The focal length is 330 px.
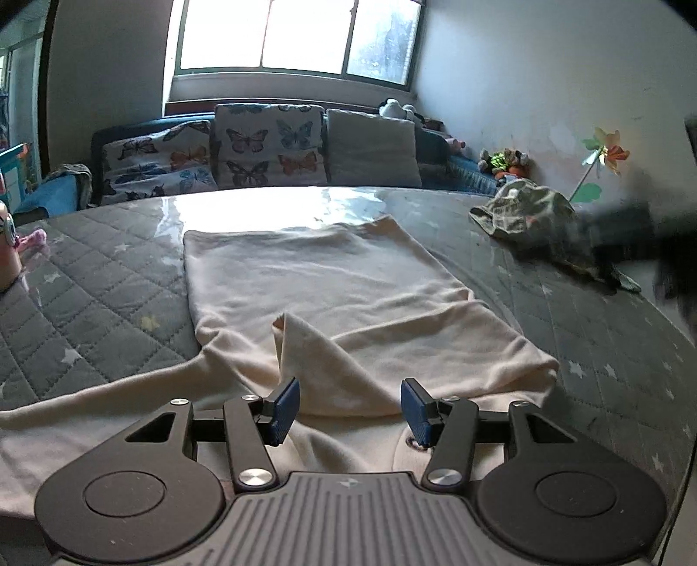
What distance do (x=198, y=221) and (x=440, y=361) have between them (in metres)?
0.355

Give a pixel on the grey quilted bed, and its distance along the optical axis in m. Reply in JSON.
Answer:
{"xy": [109, 304], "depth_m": 0.241}

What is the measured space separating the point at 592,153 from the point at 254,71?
2.403 meters

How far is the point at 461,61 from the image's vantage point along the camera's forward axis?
74.43 inches

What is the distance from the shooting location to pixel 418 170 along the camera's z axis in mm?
1984

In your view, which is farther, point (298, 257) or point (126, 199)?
point (126, 199)

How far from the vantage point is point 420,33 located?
2.149 metres

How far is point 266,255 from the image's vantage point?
1.125 ft

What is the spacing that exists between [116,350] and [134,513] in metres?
0.216

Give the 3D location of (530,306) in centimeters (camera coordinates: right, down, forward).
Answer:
(21.6, 0.1, 34.8)

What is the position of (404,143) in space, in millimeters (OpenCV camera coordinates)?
(333, -1025, 1842)

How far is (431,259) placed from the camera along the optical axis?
0.389 metres

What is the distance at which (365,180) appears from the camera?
1802mm

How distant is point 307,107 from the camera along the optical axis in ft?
5.068

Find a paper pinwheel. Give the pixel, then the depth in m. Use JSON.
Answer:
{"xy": [603, 154], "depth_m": 1.089}

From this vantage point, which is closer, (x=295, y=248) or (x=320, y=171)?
(x=295, y=248)

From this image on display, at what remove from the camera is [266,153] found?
153.7 centimetres

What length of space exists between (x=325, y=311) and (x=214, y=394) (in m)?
0.128

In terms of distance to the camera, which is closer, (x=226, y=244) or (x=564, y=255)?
(x=226, y=244)
